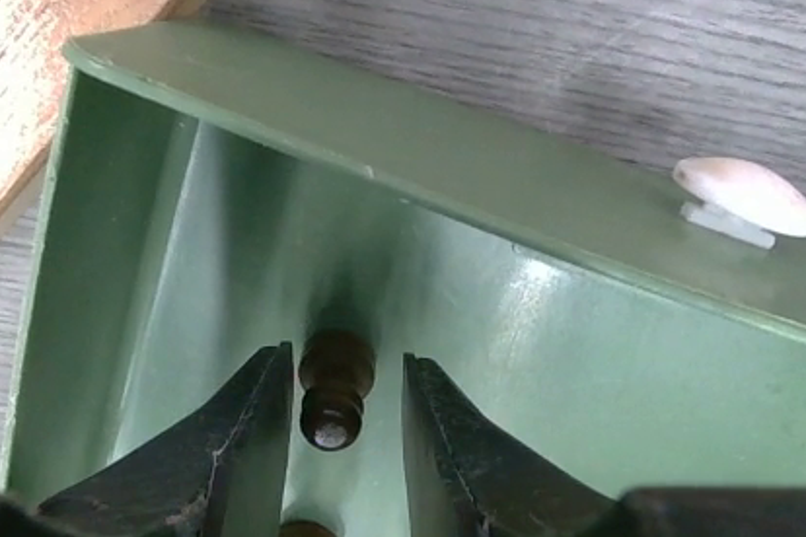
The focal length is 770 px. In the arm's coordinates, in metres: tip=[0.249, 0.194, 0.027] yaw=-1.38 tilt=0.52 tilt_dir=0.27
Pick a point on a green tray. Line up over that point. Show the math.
Green tray: pixel (252, 191)
Spot straight below the gripper: (343, 374)
Offset right in the picture ≈ -0.018 m
Offset up in the picture ≈ 0.034 m
Picture right, in the arm's axes = (cos(yaw), sin(yaw)) = (cos(-1.38), sin(-1.38)) = (0.190, -0.982)
Picture up, in the arm's axes = (-sin(yaw), cos(yaw)) = (0.982, 0.190)
Move = offset right × picture right + offset up × picture up = -0.018 × (0.190, -0.982) + 0.034 × (0.982, 0.190) = (0.030, 0.024) m
New position = tip + move = (0.249, 0.194) + (0.030, 0.024) = (0.279, 0.218) m
Distance to move = √(0.030² + 0.024²) = 0.038 m
Lined up before moving (within 0.02 m)? 0.038 ≥ 0.02, so no
